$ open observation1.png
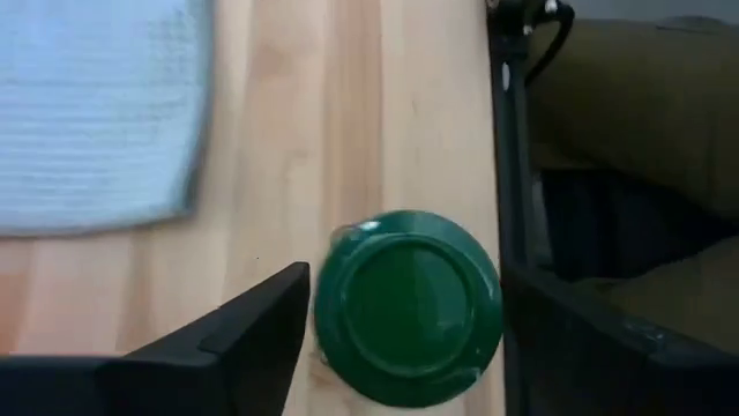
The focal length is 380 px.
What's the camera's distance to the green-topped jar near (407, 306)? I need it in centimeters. ~8.6 centimetres.
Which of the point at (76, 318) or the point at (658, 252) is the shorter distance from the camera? The point at (76, 318).
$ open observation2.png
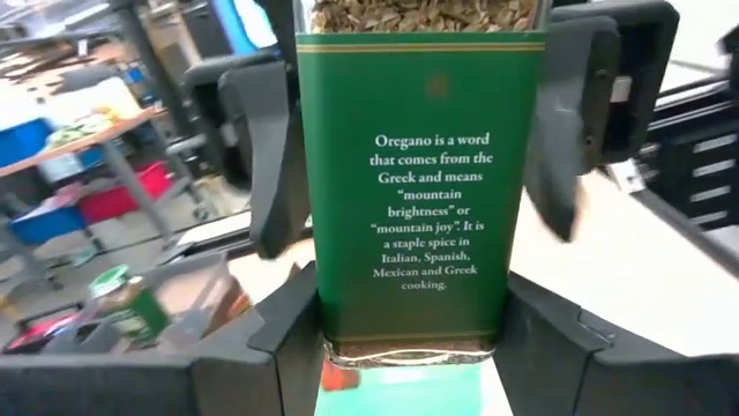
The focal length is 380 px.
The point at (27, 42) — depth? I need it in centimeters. ~415.4 centimetres.
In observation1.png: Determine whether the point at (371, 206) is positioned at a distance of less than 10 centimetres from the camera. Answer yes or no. No.
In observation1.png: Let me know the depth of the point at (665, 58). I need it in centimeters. ~34.2 centimetres.
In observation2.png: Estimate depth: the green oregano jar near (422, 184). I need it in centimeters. ~7.2 centimetres.
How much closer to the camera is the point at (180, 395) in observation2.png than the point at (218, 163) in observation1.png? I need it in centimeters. 15.9 centimetres.
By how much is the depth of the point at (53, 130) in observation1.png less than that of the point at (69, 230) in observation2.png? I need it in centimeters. 273.8 centimetres.
